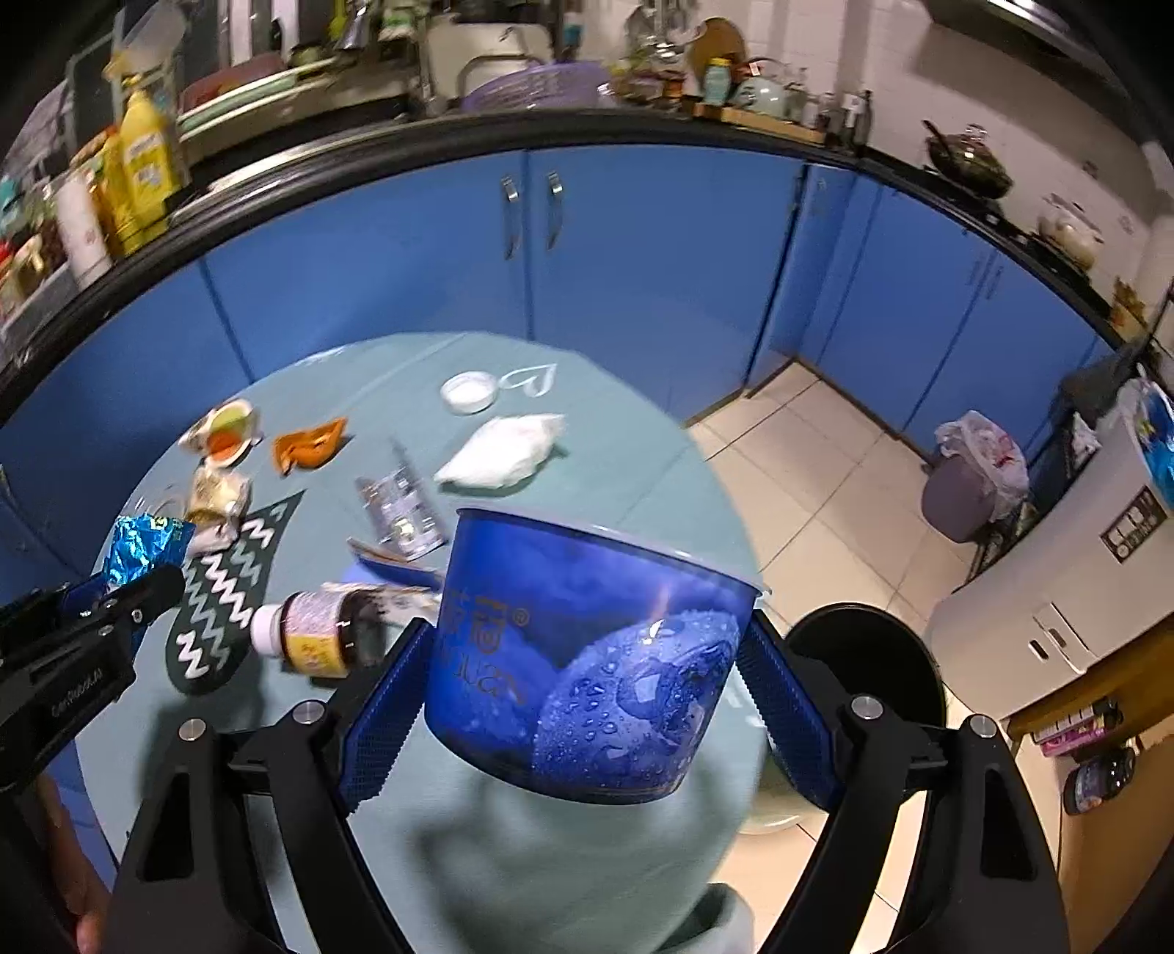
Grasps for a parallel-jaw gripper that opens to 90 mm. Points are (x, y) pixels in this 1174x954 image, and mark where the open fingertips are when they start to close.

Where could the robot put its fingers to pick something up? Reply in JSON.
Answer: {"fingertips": [[467, 433], [547, 494]]}

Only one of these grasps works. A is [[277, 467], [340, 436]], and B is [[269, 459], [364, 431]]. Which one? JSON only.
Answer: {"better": "B", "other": "finger_hits_object"}

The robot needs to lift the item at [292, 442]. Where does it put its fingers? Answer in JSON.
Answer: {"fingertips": [[305, 485], [313, 422]]}

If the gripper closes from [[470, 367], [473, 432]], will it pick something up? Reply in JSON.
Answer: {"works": true}

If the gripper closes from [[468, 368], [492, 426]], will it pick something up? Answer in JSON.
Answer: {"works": true}

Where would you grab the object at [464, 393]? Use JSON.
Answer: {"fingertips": [[432, 404], [509, 389]]}

